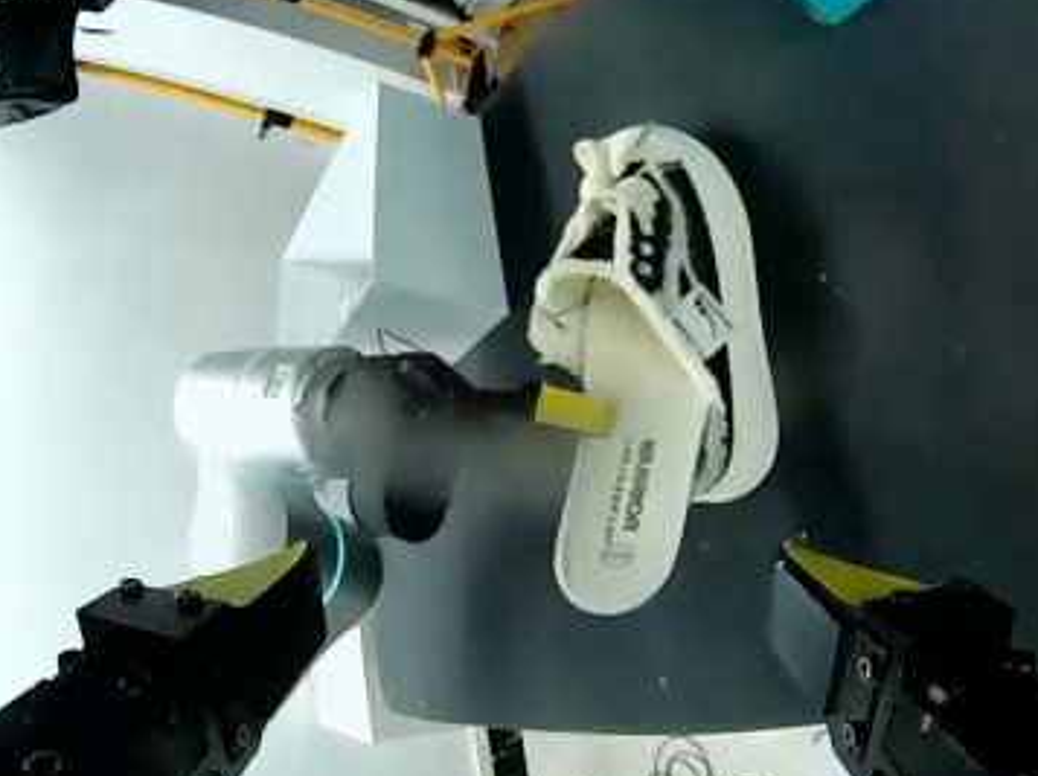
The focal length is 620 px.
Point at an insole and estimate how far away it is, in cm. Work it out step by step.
Pixel: (635, 475)
Endpoints: (580, 445), (696, 460)
Size in pixels = √((696 − 580)² + (460 − 445)²) = 117 px
Physical size ≈ 6.2 cm
Distance = focal length × physical size ÷ size in pixels = 620 × 6.2 ÷ 117 = 32.9 cm
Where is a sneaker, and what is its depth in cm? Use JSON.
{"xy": [646, 294], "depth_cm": 31.2}
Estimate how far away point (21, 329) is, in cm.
120.7
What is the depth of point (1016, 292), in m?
0.229
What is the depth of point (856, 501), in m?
0.284
